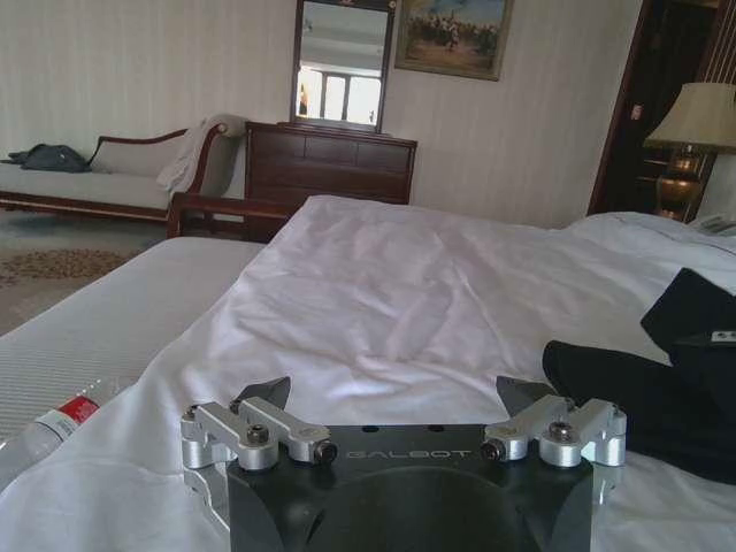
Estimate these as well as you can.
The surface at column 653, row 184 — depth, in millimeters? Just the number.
3491
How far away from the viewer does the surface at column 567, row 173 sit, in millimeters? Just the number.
3667
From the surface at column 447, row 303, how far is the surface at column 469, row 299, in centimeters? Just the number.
4.6
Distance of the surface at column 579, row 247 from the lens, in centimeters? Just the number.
130.7
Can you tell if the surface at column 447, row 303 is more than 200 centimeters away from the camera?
no
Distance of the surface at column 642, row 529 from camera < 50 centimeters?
yes
